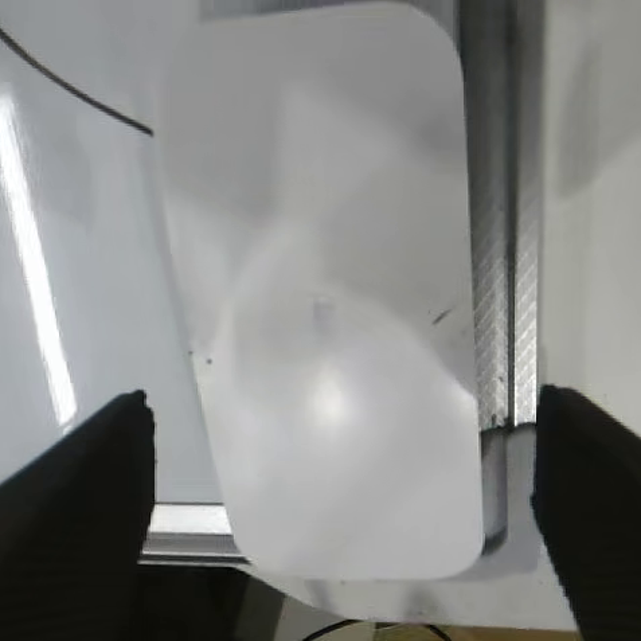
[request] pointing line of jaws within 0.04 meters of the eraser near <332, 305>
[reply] Yes.
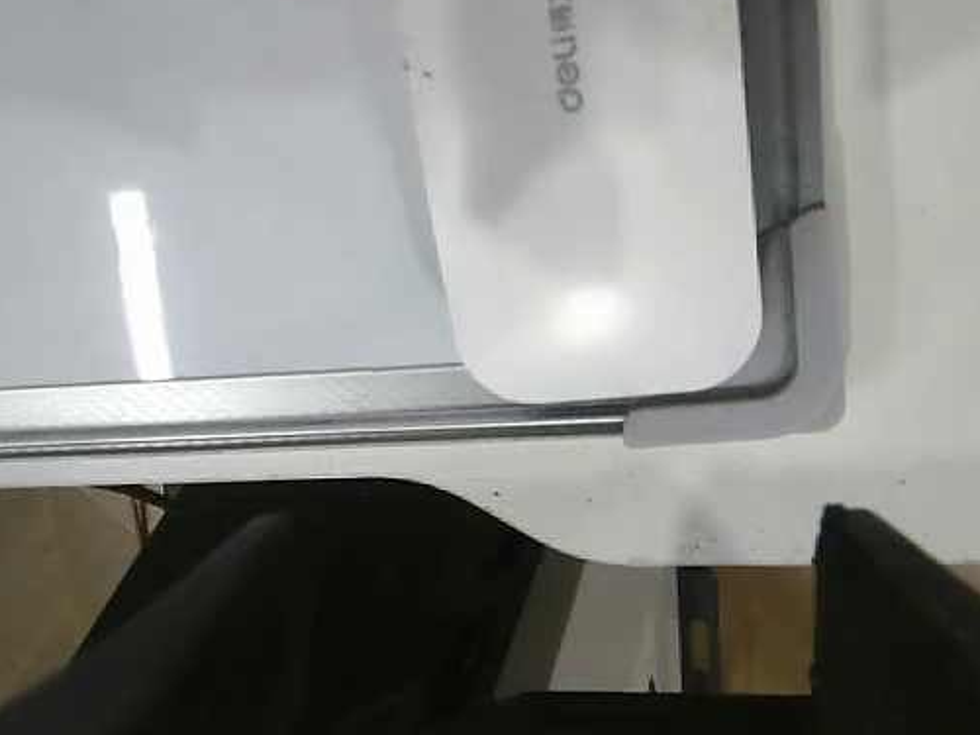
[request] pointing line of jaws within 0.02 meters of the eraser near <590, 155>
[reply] No.
